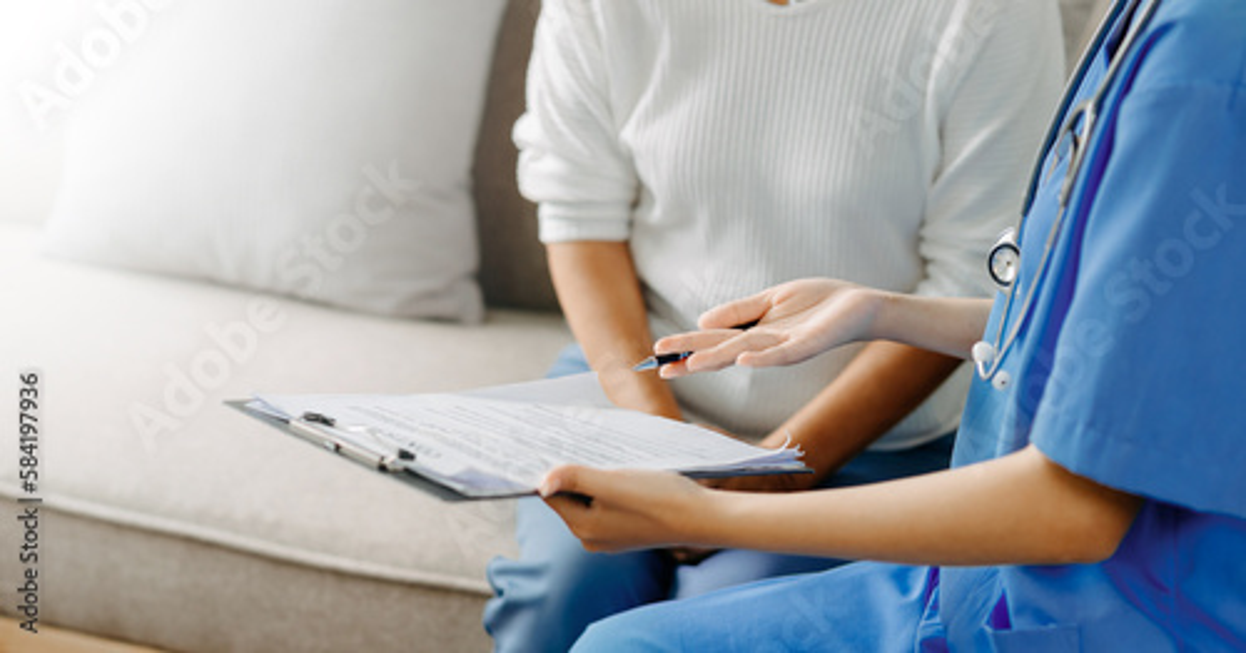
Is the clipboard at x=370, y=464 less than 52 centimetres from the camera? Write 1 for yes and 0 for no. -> 0
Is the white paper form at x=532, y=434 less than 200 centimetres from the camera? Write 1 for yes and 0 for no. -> 1
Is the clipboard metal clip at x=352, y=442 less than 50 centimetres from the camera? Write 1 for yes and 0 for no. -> 0
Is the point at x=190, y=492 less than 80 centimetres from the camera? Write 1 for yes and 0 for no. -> 0
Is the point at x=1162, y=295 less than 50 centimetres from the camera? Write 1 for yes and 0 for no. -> 0
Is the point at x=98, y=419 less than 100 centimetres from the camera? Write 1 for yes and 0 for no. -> 0
